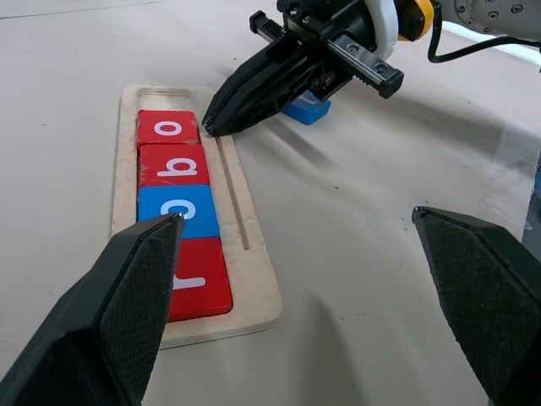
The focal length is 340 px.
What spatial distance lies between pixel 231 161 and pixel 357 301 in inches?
3.77

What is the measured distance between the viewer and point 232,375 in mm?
109

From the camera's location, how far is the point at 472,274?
0.243ft

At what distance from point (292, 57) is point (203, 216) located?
104mm

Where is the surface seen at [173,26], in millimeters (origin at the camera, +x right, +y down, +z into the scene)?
(-88, -159, 298)

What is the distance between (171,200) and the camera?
14.3 cm

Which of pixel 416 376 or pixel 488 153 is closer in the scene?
pixel 416 376

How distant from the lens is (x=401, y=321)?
13.6 cm

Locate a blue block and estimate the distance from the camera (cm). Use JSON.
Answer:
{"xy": [306, 110], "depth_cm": 22.2}

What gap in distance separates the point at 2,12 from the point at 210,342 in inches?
11.94

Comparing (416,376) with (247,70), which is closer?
(416,376)

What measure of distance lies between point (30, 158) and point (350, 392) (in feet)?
0.567

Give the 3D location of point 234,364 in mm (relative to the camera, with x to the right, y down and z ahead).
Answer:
(-12, 54, 111)

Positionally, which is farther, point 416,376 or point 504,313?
point 416,376

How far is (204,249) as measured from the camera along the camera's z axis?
0.131 m

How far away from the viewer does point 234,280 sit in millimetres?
133

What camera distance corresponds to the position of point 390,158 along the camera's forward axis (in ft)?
0.724

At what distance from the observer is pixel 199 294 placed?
0.119 m
